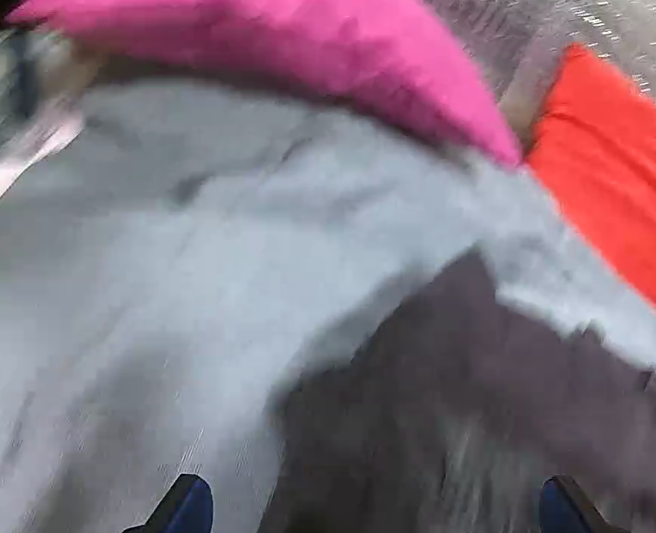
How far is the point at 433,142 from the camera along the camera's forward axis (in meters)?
0.425

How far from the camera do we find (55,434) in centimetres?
18.1

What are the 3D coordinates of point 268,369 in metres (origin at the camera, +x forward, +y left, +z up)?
(0.254, 0.034, -0.057)

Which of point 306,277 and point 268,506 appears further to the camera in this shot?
point 306,277

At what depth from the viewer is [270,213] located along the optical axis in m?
0.361

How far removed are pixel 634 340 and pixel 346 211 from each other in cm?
34.0

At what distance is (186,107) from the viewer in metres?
0.379

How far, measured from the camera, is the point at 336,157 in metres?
0.393

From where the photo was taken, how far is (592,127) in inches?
24.92

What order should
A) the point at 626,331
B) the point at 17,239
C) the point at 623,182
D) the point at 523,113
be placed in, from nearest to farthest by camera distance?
the point at 17,239, the point at 626,331, the point at 623,182, the point at 523,113

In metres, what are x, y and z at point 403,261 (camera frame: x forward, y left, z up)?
(0.369, -0.060, 0.004)

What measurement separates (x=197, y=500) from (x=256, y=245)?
0.240 metres

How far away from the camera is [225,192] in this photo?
36.7 cm

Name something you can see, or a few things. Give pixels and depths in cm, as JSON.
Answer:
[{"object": "grey sheet", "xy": [35, 365], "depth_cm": 20.5}]

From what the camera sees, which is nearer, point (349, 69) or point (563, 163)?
point (349, 69)

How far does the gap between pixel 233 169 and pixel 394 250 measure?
0.500 feet

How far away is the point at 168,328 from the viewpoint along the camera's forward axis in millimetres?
251

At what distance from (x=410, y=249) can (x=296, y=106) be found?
6.30 inches
